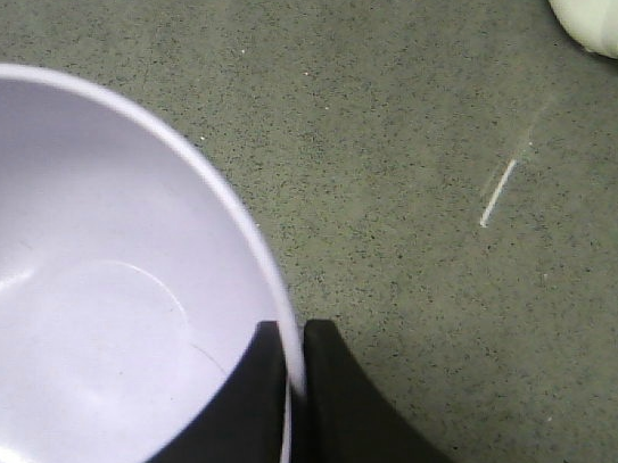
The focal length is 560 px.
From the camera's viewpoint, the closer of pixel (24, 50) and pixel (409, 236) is pixel (409, 236).
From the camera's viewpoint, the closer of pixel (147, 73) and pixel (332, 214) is pixel (332, 214).
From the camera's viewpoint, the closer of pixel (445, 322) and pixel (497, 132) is pixel (445, 322).
